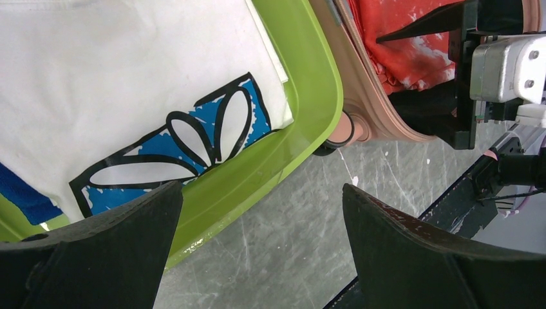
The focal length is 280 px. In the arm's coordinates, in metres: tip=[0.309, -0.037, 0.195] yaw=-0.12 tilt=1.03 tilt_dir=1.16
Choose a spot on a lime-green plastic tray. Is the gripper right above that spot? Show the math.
Lime-green plastic tray: pixel (221, 196)
Where the gripper would land: (200, 182)
Offset right in the picture ≈ 0.018 m
Offset up in the picture ≈ -0.013 m
Picture right, in the arm's axes = (cos(yaw), sin(yaw)) = (cos(-0.12), sin(-0.12)) = (0.993, -0.120)
Picture up, in the arm's axes = (-sin(yaw), cos(yaw)) = (0.120, 0.993)
Move = offset right · picture right + offset up · picture up = 0.018 · (0.993, -0.120) + (-0.013) · (0.120, 0.993) = (0.016, -0.015) m
Goal = tip + move = (0.309, -0.037) + (0.016, -0.015) = (0.325, -0.052) m
Distance to move = √(0.016² + (-0.015)²) = 0.022 m
Lined up (within 0.02 m)? 0.022 ≥ 0.02, so no
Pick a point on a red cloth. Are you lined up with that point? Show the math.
Red cloth: pixel (414, 65)
Where the gripper would land: (200, 182)
Offset right in the picture ≈ 0.242 m
Offset up in the picture ≈ 0.146 m
Picture right, in the arm's axes = (cos(yaw), sin(yaw)) = (cos(-0.12), sin(-0.12)) = (0.993, -0.120)
Picture up, in the arm's axes = (-sin(yaw), cos(yaw)) = (0.120, 0.993)
Move = offset right · picture right + offset up · picture up = 0.242 · (0.993, -0.120) + 0.146 · (0.120, 0.993) = (0.258, 0.116) m
Goal = tip + move = (0.309, -0.037) + (0.258, 0.116) = (0.567, 0.079) m
Distance to move = √(0.258² + 0.116²) = 0.283 m
Lined up (within 0.02 m)? 0.283 ≥ 0.02, so no
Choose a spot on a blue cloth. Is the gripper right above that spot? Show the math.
Blue cloth: pixel (37, 207)
Where the gripper would land: (200, 182)
Offset right in the picture ≈ -0.139 m
Offset up in the picture ≈ -0.021 m
Picture right, in the arm's axes = (cos(yaw), sin(yaw)) = (cos(-0.12), sin(-0.12)) = (0.993, -0.120)
Picture up, in the arm's axes = (-sin(yaw), cos(yaw)) = (0.120, 0.993)
Move = offset right · picture right + offset up · picture up = -0.139 · (0.993, -0.120) + (-0.021) · (0.120, 0.993) = (-0.141, -0.004) m
Goal = tip + move = (0.309, -0.037) + (-0.141, -0.004) = (0.168, -0.041) m
Distance to move = √((-0.141)² + (-0.004)²) = 0.141 m
Lined up (within 0.02 m)? 0.141 ≥ 0.02, so no
